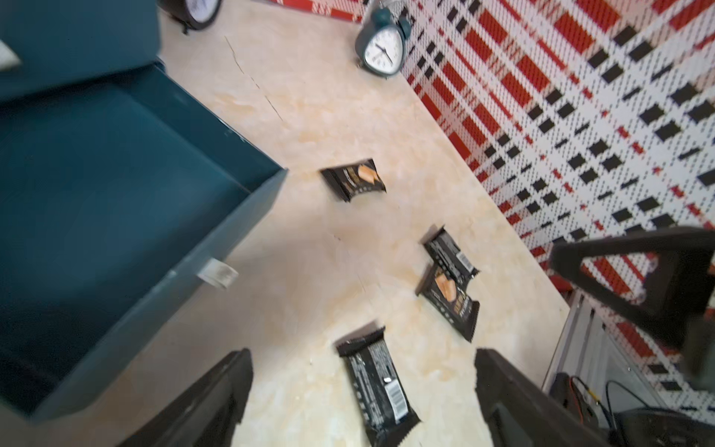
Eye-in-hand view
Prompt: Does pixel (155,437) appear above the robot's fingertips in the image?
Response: No.

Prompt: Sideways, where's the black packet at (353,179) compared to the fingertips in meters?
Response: 0.009 m left or so.

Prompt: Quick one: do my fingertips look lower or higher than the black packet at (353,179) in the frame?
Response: In the frame, the fingertips appear lower than the black packet at (353,179).

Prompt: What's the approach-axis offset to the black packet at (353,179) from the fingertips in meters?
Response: Roughly 0.244 m.

